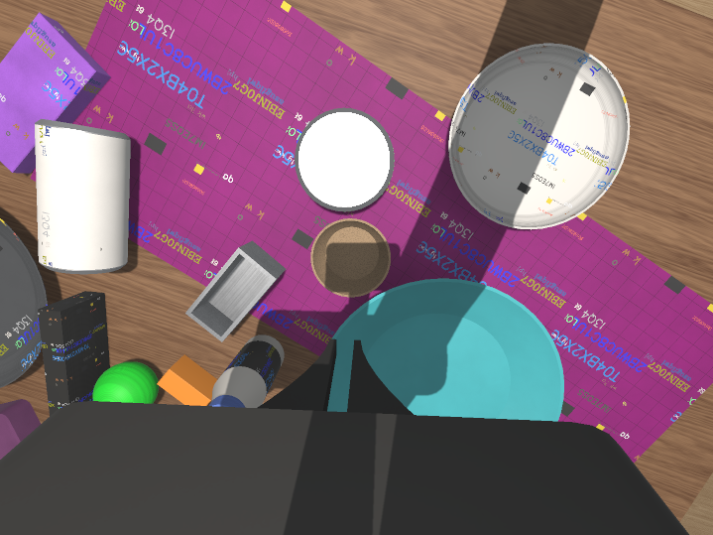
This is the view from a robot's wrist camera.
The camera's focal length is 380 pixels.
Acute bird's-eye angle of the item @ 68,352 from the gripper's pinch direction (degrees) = 87°
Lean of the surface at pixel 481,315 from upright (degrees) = 60°
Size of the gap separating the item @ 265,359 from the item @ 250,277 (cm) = 1.9 centimeters
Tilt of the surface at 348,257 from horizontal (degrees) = 0°
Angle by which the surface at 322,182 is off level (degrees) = 0°
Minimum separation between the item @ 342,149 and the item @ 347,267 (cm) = 0.6 centimeters
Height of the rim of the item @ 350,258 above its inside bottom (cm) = 2.4 centimeters
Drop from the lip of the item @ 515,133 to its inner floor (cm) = 1.5 centimeters
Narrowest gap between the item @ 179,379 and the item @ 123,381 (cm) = 0.7 centimeters
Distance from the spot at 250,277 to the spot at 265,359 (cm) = 8.2 centimeters
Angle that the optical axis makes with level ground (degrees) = 77°
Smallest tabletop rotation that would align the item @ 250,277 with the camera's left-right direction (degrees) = 49°
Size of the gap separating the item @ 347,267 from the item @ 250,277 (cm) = 3.2 centimeters
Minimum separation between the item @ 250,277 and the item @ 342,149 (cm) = 7.4 centimeters
